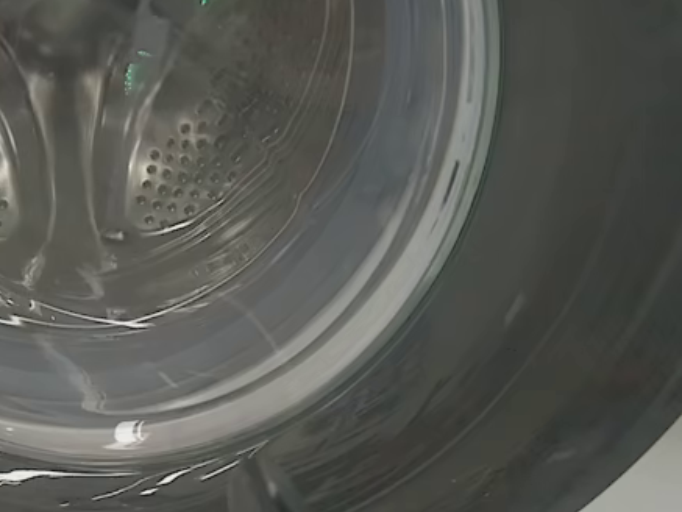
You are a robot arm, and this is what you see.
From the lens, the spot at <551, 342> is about 0.355 m away.
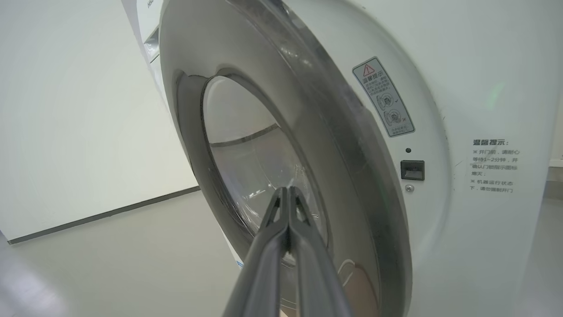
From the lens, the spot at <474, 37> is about 0.149 m away.
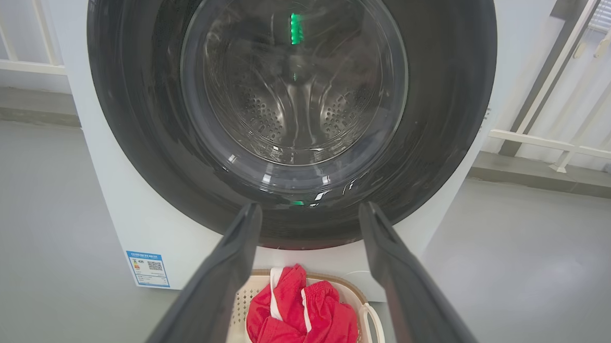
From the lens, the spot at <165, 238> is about 0.491 m away.
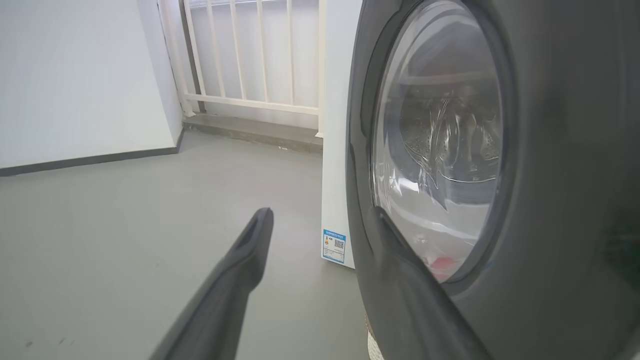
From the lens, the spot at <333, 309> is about 0.627 m away.
